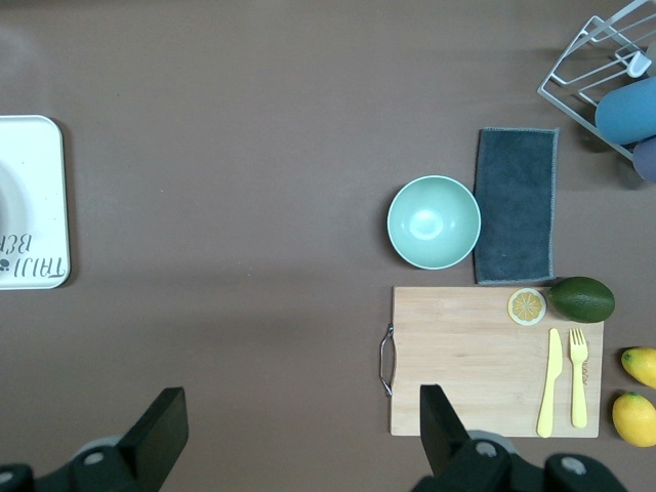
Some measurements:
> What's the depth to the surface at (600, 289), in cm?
55cm
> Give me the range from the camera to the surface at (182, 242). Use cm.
61cm
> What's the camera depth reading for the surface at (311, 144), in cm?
60cm
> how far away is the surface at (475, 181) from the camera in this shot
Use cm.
61cm
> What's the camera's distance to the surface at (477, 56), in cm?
60cm
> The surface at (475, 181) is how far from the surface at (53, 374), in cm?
73cm
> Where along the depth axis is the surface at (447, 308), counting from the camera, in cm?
61cm
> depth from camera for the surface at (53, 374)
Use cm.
63cm
